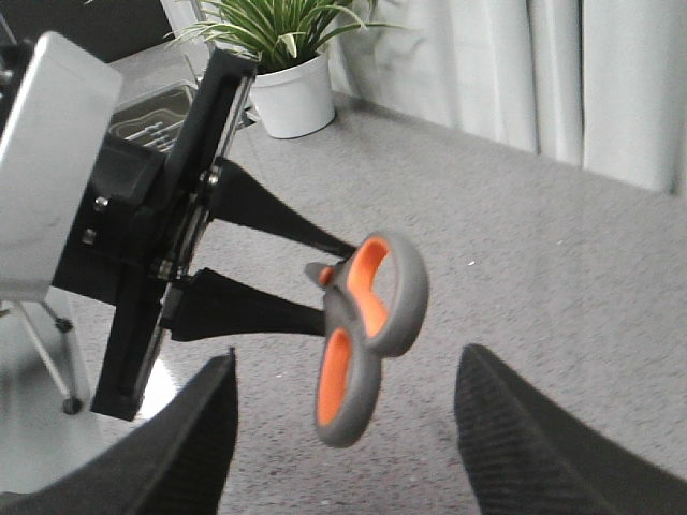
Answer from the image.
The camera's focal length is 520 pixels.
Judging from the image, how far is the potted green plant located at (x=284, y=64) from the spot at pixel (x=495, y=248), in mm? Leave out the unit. 544
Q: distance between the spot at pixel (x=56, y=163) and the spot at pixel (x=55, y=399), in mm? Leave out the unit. 1571
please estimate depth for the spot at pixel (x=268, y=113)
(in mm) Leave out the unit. 1004
